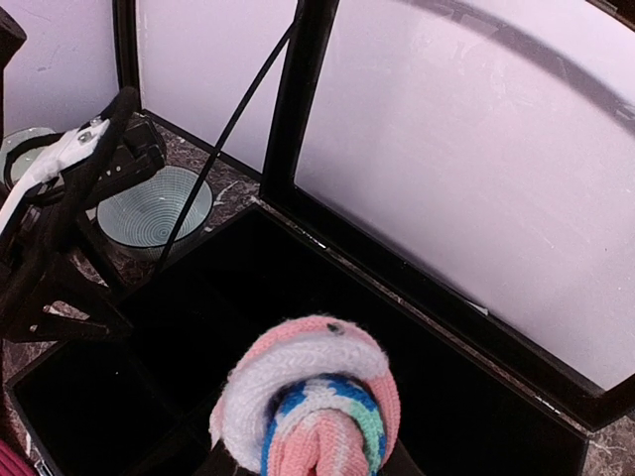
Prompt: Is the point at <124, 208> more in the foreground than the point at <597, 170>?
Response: no

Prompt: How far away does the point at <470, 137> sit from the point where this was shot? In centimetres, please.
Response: about 27.4 centimeters

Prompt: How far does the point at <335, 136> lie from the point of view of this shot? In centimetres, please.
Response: about 35.8 centimeters

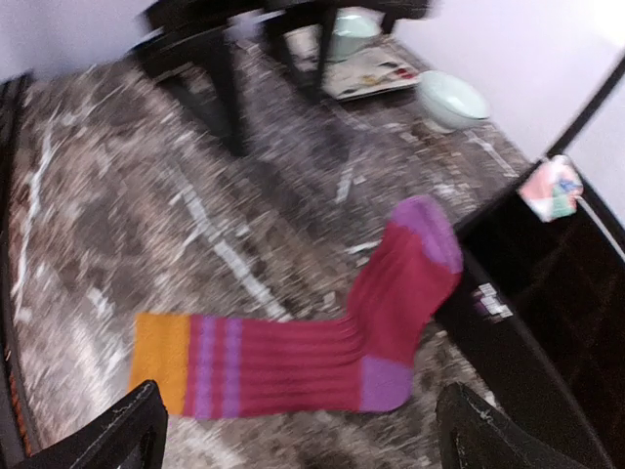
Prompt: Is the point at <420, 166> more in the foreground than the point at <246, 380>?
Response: no

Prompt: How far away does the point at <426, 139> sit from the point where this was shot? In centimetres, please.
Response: about 42.3 centimeters

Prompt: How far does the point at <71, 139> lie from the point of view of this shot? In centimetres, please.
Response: about 30.9 centimeters

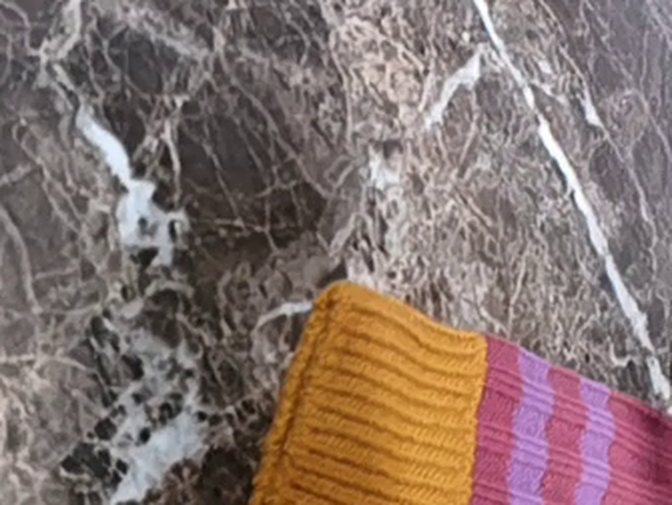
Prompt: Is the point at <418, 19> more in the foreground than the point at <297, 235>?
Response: no

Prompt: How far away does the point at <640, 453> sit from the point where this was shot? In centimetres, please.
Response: about 14.5 centimeters

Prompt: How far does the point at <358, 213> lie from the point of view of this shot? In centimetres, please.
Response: about 14.0 centimeters

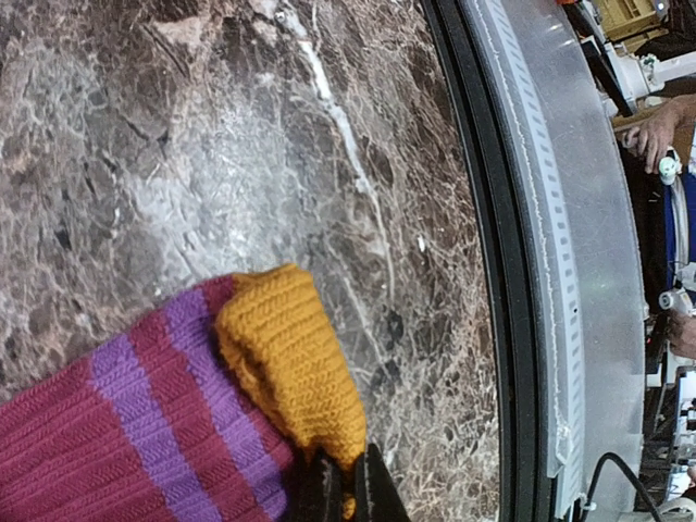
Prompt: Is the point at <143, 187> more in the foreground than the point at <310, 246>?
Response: yes

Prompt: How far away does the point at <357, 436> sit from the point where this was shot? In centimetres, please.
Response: about 8.4 centimeters

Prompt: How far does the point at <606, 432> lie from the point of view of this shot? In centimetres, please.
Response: about 27.3 centimeters

